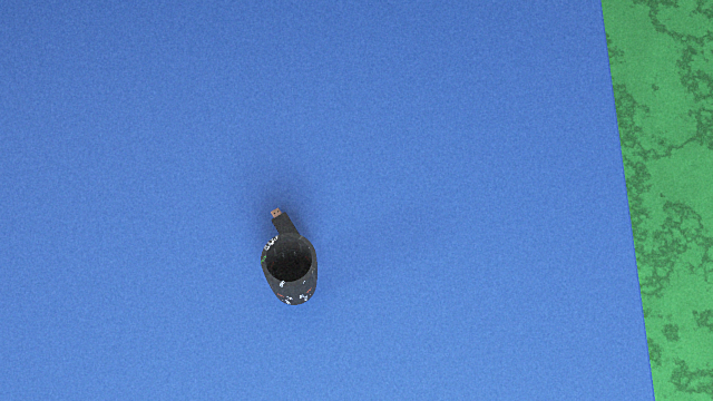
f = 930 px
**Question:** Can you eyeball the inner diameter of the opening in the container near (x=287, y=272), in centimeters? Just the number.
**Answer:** 3.6

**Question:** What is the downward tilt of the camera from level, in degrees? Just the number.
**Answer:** 69

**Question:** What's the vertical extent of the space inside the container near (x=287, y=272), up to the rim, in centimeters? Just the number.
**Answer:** 6.7

